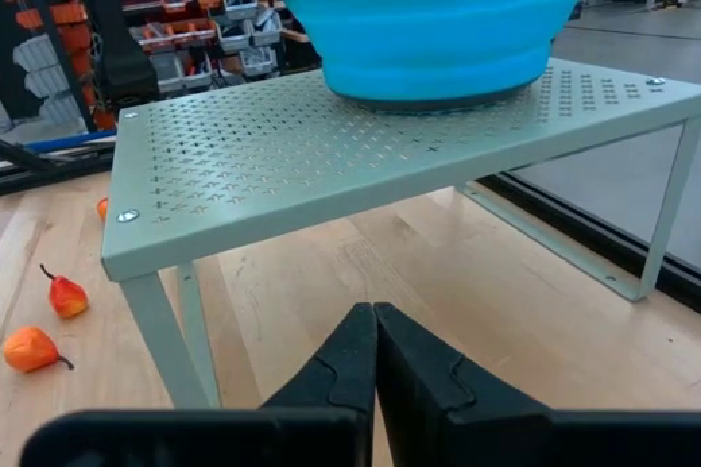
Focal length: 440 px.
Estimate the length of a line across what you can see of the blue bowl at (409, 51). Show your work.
Physical span: about 12.9 cm
Edge pixels: (318, 51), (549, 51)
Span in pixels = 549 - 318 = 231 px
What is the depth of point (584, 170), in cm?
235.3
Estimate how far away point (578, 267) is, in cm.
35.2
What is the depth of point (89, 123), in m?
2.477
